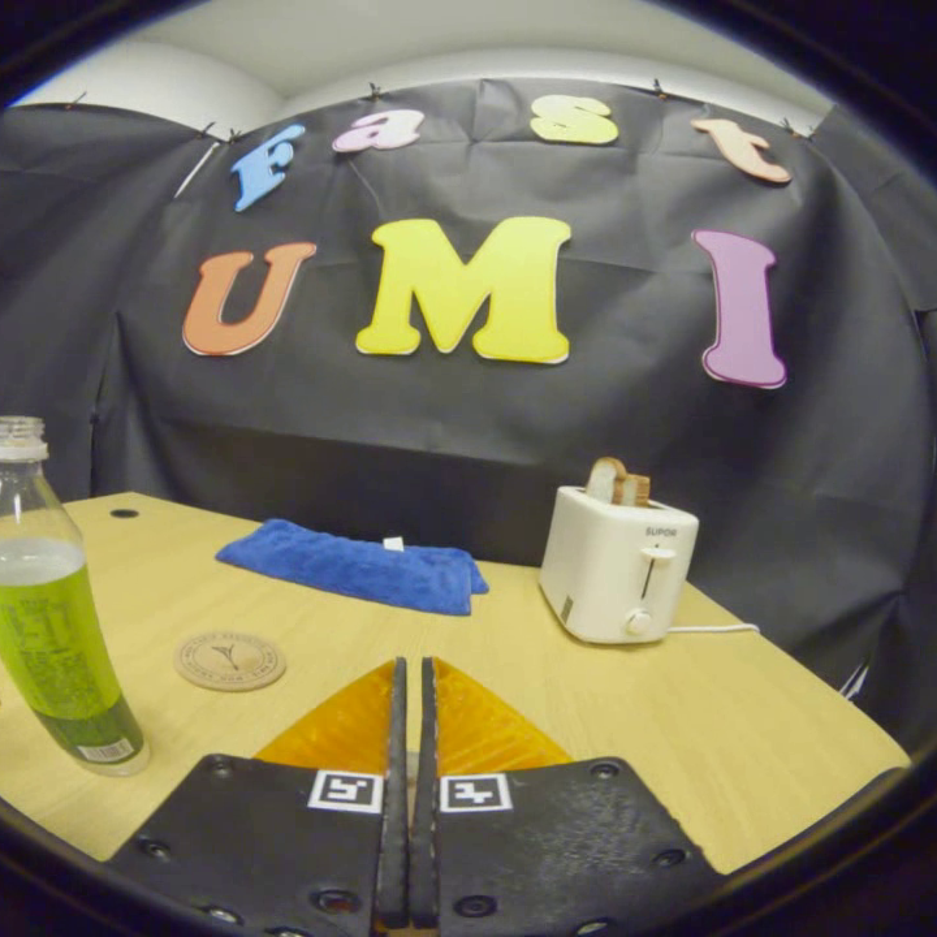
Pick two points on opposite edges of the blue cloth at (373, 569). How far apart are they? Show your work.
True span: about 36.3 cm
Edges: (228, 545), (488, 588)
Span in the image = sqrt((488 - 228)^2 + (588 - 545)^2) = 264 px
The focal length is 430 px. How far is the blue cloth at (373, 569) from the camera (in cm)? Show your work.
Depth = focal length * true span / span in the image = 430 * 36.3 / 264 = 59.1 cm
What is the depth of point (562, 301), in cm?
60.0
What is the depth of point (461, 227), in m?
0.643
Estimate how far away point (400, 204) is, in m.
0.684
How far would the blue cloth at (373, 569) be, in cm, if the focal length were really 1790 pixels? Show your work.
Depth = focal length * true span / span in the image = 1790 * 36.3 / 264 = 246.1 cm
